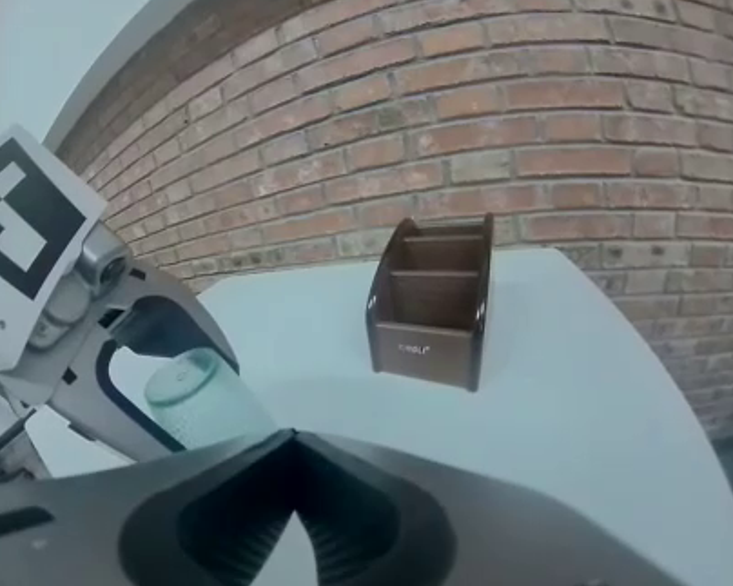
Where along the depth axis is the point at (x=467, y=256), counting from the camera? Reply in plain English. Its depth is about 27.1 centimetres.
what depth is the point at (x=256, y=258) at
Reply in plain English. It's 66.3 centimetres away.
How far back is the point at (x=420, y=314) relative to the point at (x=291, y=449), as seen by the camera? Reply in plain English. Around 18.1 centimetres deeper.
Find the distance between the point at (x=220, y=53) and the camera. Reply in plain English. That's 44.2 centimetres.
Which is the closer of the two, the point at (x=409, y=86) or the point at (x=512, y=479)? Reply in plain English. The nearer one is the point at (x=512, y=479).
